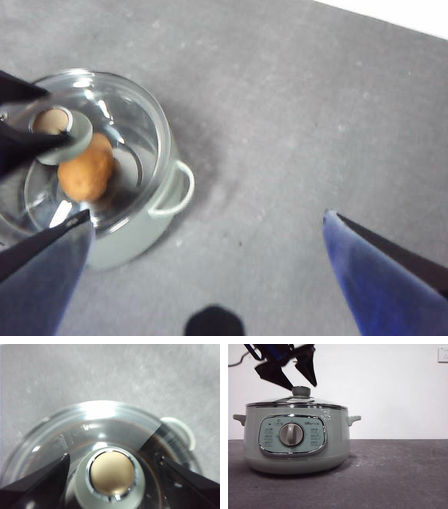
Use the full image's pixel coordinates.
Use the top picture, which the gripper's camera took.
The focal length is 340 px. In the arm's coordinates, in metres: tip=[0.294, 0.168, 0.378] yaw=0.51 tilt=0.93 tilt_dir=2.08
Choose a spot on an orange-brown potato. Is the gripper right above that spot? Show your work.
Orange-brown potato: at (86, 171)
Spot straight below the gripper: (205, 320)
Gap right in the picture ≈ -0.152 m
Gap up in the picture ≈ 0.157 m
Picture right, in the arm's axes = (cos(yaw), sin(yaw)) = (cos(0.51), sin(0.51)) = (0.873, 0.488)
Picture up, in the arm's axes = (-sin(yaw), cos(yaw)) = (-0.488, 0.873)
Move = gap right · picture right + gap up · picture up = -0.152 · (0.873, 0.488) + 0.157 · (-0.488, 0.873) = (-0.209, 0.063) m
New position = tip + move = (0.294, 0.168) + (-0.209, 0.063) = (0.085, 0.231) m
Distance to move = √((-0.209)² + 0.063²) = 0.218 m
Lined up (within 0.02 m)? 0.218 ≥ 0.02, so no
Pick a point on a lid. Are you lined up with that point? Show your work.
Lid: at (130, 118)
Spot straight below the gripper: (205, 320)
Gap right in the picture ≈ -0.109 m
Gap up in the picture ≈ 0.245 m
Picture right, in the arm's axes = (cos(yaw), sin(yaw)) = (cos(0.51), sin(0.51)) = (0.873, 0.488)
Picture up, in the arm's axes = (-sin(yaw), cos(yaw)) = (-0.488, 0.873)
Move = gap right · picture right + gap up · picture up = -0.109 · (0.873, 0.488) + 0.245 · (-0.488, 0.873) = (-0.215, 0.161) m
New position = tip + move = (0.294, 0.168) + (-0.215, 0.161) = (0.079, 0.329) m
Distance to move = √((-0.215)² + 0.161²) = 0.269 m
Lined up (within 0.02 m)? 0.269 ≥ 0.02, so no
